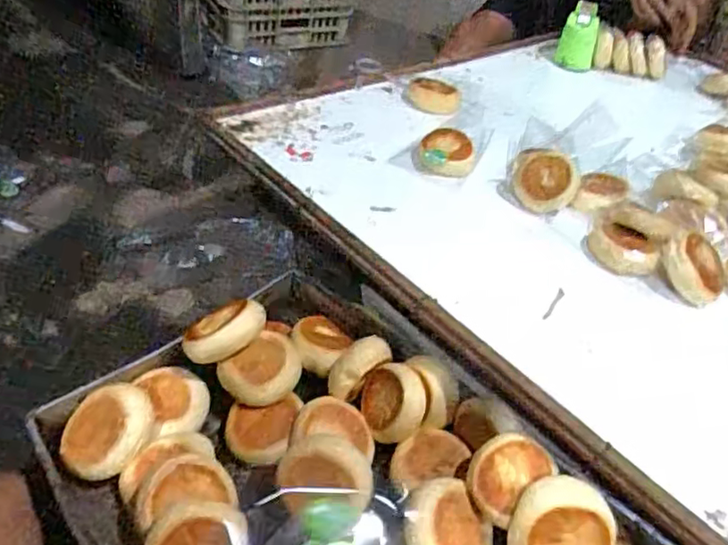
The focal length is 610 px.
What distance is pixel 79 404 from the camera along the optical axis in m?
0.725

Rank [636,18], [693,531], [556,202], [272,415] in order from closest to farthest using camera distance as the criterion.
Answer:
[693,531] < [272,415] < [556,202] < [636,18]

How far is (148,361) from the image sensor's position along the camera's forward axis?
809mm

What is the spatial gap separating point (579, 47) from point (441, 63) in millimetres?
367

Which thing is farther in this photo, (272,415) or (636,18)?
(636,18)

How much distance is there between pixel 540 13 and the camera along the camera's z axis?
5.322ft

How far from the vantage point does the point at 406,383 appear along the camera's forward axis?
76.3 centimetres

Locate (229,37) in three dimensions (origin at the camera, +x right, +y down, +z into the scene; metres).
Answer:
(-0.485, -0.854, 2.200)

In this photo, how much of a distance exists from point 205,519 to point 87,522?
0.546ft

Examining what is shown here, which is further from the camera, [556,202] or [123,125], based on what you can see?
[123,125]

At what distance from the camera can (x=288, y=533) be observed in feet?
2.182

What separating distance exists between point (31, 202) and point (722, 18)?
5.597 ft

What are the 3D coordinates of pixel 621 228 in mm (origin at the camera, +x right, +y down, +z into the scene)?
(377, -64, 854)

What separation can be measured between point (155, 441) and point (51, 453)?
0.105 m

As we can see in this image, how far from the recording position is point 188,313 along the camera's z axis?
3.908ft

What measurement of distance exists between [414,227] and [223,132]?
37.8cm

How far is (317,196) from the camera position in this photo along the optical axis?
929mm

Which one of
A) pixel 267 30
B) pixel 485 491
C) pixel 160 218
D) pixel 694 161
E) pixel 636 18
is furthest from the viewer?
pixel 267 30

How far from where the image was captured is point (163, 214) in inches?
51.99

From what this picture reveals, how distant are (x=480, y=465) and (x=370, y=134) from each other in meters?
0.631

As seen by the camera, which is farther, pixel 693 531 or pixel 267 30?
pixel 267 30

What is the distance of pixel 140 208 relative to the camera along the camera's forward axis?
1.345 m

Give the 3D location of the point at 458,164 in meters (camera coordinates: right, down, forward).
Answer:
(0.161, -0.183, 1.004)
